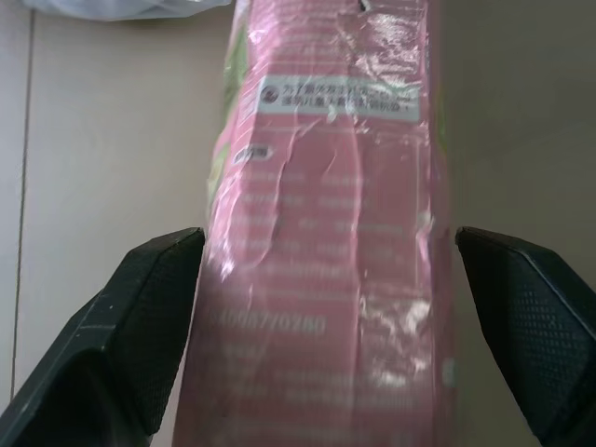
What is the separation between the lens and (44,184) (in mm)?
158

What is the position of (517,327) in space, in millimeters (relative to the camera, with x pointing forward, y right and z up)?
(72, 43, -20)

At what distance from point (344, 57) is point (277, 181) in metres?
0.035

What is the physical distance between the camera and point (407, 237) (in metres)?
0.072

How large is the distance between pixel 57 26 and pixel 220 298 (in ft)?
0.612

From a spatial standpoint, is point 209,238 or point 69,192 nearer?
point 209,238

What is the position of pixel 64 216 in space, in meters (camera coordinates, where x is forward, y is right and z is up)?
(0.153, -0.098, 0.004)

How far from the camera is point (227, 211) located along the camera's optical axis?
0.077 metres

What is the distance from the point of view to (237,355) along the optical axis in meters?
0.067

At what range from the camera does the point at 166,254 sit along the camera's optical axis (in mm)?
78

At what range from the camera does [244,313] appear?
2.73 inches

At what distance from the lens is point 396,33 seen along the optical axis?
89mm

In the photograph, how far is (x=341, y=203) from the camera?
0.075 metres

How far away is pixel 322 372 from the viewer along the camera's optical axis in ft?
0.215

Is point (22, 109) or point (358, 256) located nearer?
point (358, 256)

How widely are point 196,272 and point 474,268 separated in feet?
0.221

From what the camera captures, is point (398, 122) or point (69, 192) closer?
point (398, 122)

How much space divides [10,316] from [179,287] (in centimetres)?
10.9

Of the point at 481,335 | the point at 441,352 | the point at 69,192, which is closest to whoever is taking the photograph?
the point at 441,352

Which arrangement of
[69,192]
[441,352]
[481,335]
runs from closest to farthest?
1. [441,352]
2. [481,335]
3. [69,192]

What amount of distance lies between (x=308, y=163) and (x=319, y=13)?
42mm

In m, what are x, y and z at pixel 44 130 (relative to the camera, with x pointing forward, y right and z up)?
(0.166, -0.117, 0.044)
